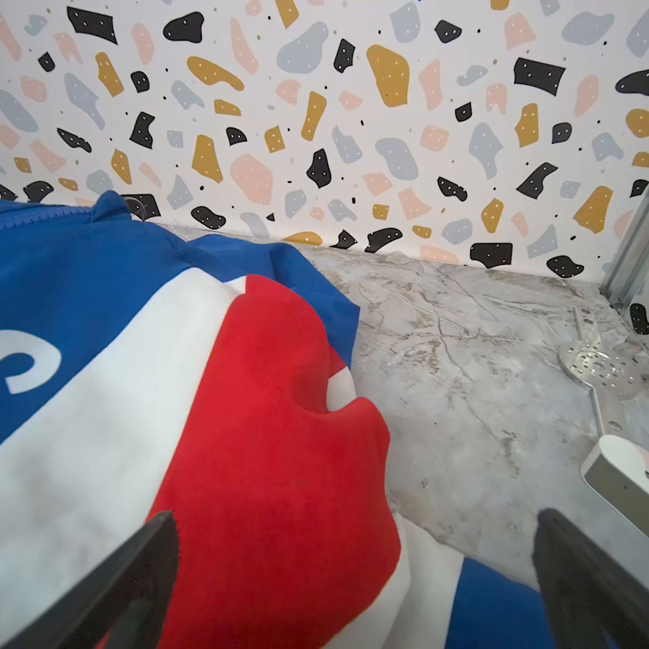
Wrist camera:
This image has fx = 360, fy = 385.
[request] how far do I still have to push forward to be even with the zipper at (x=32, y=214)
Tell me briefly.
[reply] Around 12.1 cm to go.
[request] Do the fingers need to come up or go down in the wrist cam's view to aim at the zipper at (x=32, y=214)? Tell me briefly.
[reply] Up, in its own frame.
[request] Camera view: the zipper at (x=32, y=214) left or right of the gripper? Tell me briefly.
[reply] The zipper at (x=32, y=214)? left.
